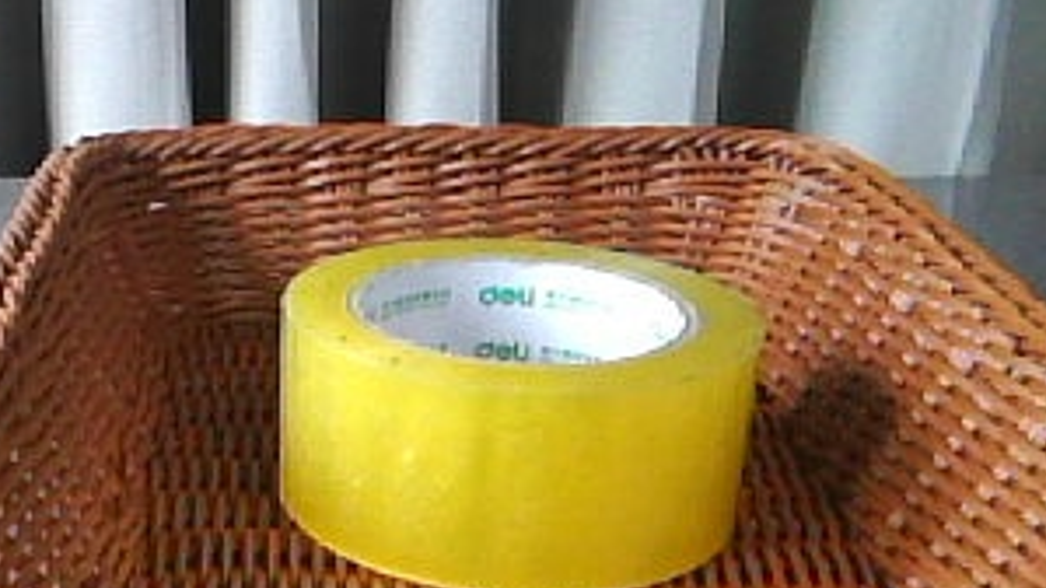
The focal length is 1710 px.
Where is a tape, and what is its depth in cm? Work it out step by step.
Location: (512, 414)
Edge pixels: (283, 396), (746, 438)
Apparent size = √((746 - 283)² + (438 - 396)²) = 465 px
Real size ≈ 10.7 cm
Distance = focal length · real size / apparent size = 1710 · 10.7 / 465 = 39.3 cm
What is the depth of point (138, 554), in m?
0.401
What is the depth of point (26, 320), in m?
0.389
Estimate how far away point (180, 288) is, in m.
0.538
